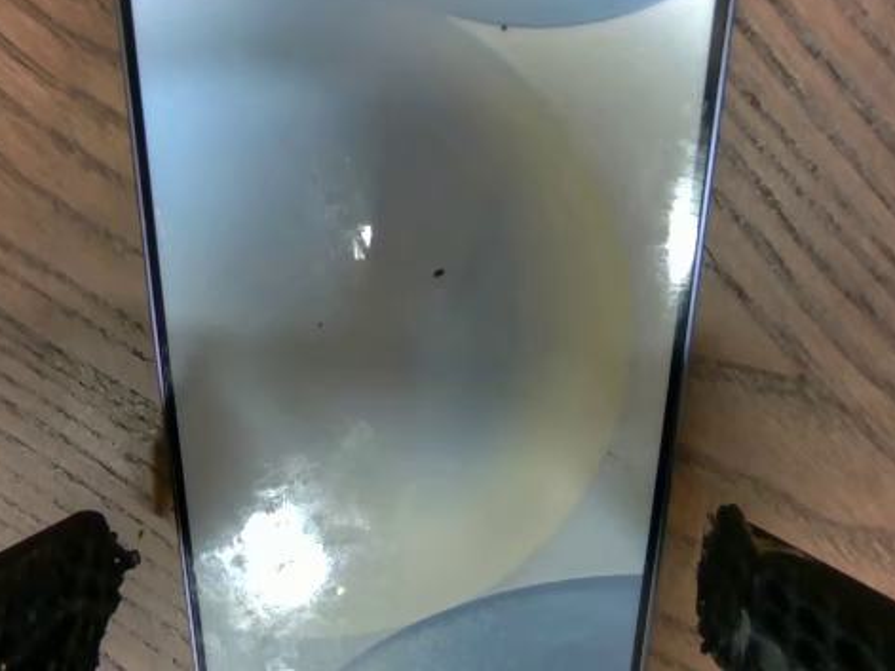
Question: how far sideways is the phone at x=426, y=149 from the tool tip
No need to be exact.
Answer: Right by 2 mm

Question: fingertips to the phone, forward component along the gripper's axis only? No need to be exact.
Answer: Approx. 15 mm

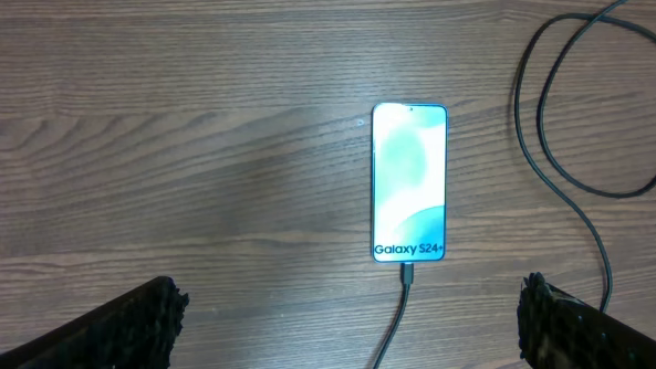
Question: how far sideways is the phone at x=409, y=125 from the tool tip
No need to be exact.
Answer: Right by 54 mm

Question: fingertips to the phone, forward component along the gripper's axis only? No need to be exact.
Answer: Approx. 268 mm

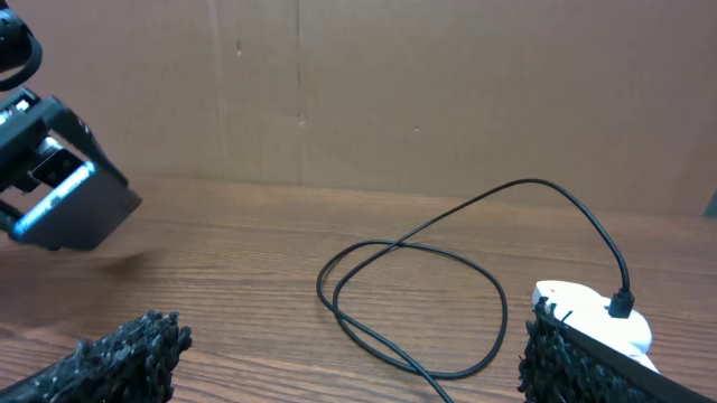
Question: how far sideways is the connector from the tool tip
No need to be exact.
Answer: Right by 204 mm

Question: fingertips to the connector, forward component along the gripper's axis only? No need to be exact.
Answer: Approx. 149 mm

